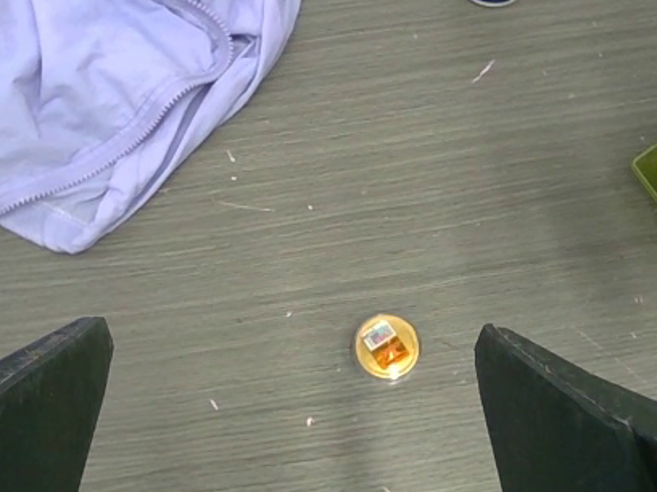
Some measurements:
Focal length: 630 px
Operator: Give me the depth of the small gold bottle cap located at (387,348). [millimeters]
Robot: The camera is 359 mm from the small gold bottle cap located at (387,348).
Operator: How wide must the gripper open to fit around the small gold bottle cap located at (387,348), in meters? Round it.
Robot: Somewhere near 0.04 m.
